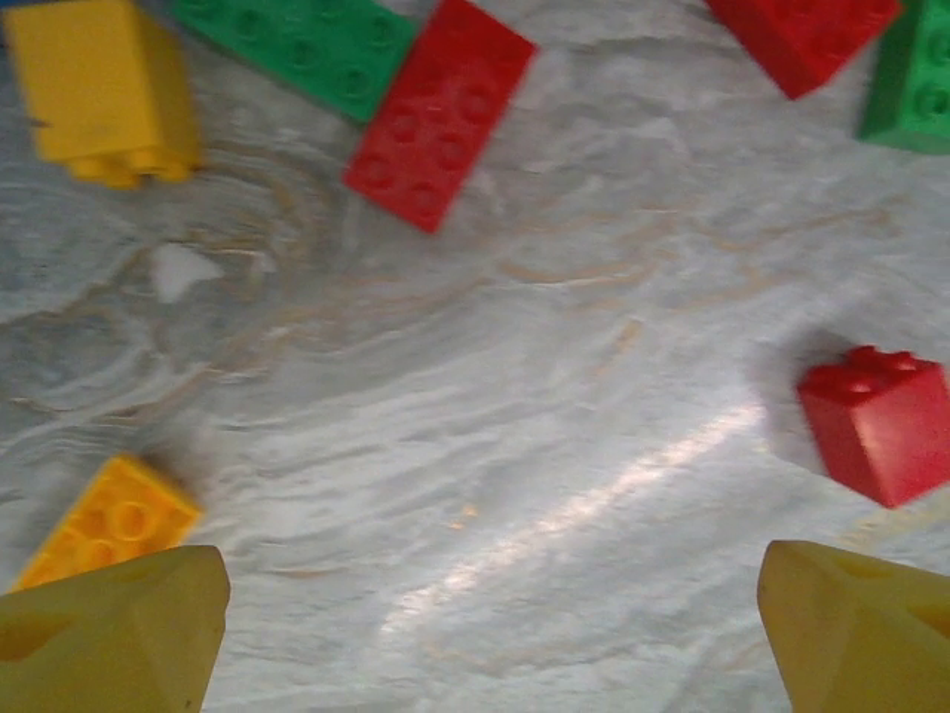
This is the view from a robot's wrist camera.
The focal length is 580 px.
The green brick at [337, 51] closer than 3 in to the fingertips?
nope
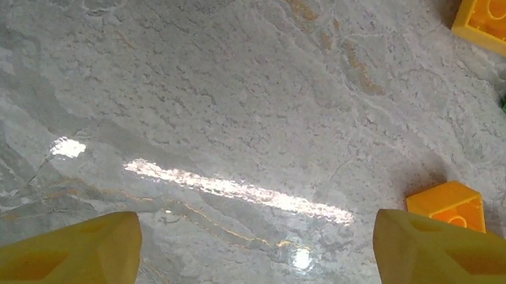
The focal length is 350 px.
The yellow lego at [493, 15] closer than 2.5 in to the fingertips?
nope
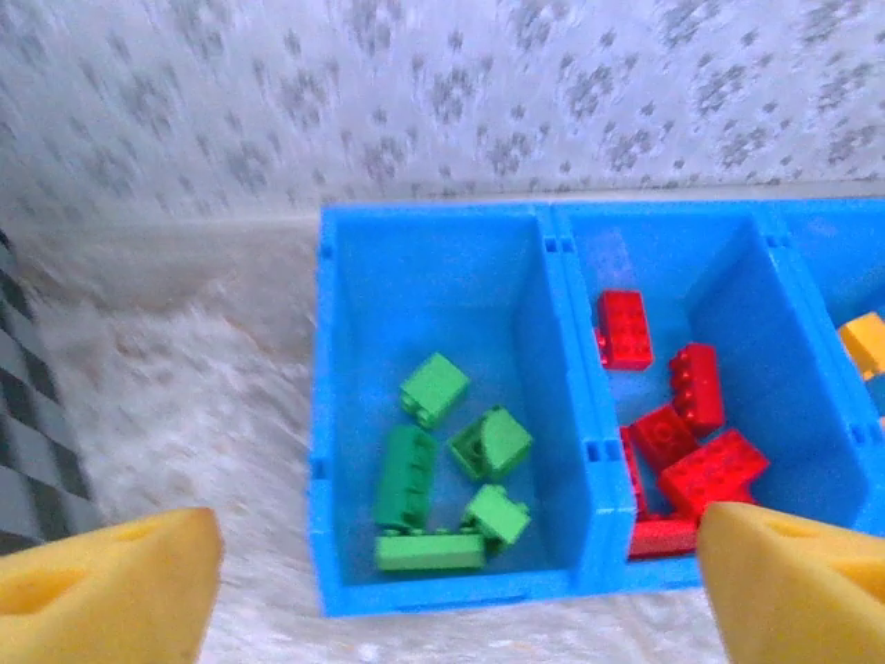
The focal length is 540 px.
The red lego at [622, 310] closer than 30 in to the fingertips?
yep
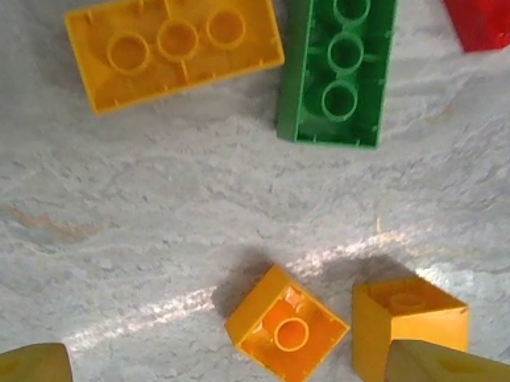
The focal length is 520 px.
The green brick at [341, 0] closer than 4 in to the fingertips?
nope
